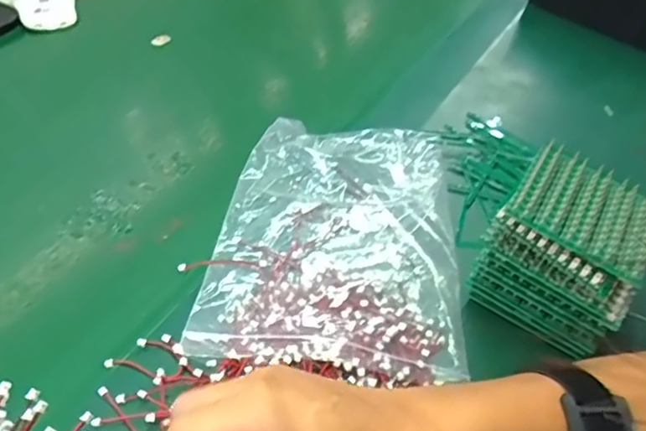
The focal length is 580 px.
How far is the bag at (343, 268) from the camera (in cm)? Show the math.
Edge pixels: (181, 335), (463, 333)
Actual size ≈ 20.7 cm
Size in pixels = √((463 - 181)² + (335 - 333)²) = 282 px
Distance = focal length × actual size / size in pixels = 580 × 20.7 / 282 = 42.6 cm
